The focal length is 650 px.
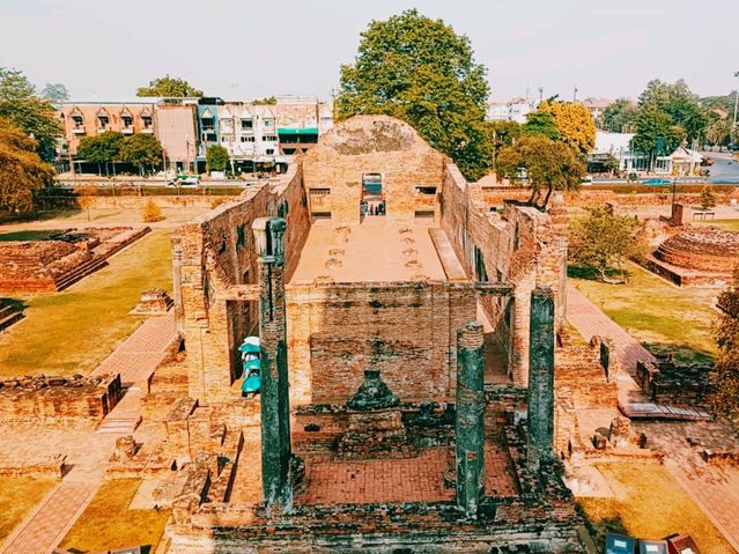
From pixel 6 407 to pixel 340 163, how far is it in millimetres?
16830

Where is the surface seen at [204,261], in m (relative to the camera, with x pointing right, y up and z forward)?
(-3.91, 0.36, 15.29)

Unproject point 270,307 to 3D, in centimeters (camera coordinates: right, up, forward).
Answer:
(-159, -48, 1037)

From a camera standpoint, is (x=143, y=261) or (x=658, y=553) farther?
(x=143, y=261)

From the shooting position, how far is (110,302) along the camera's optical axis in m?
28.6

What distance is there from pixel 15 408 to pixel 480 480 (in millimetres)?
12814

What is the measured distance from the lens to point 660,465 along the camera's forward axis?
47.0 ft

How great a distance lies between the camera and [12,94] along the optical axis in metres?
62.3

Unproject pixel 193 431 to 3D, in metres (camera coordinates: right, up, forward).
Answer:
(-3.91, -3.45, 14.40)

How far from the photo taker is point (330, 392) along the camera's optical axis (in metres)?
15.4

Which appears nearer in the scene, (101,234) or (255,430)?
(255,430)

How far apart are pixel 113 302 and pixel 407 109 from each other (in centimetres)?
1797

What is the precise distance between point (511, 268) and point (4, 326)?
19562mm

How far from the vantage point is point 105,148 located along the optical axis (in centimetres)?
7185

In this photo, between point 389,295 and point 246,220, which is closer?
point 389,295

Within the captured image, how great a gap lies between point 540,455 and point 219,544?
575cm

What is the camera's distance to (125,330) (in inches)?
976

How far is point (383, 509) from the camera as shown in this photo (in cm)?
1050

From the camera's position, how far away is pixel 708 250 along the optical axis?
104 ft

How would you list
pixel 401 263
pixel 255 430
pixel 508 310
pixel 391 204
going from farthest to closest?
pixel 391 204 → pixel 401 263 → pixel 508 310 → pixel 255 430

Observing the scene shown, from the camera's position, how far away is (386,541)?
411 inches

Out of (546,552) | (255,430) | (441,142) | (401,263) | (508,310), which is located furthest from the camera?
(441,142)

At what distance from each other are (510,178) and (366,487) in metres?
35.4
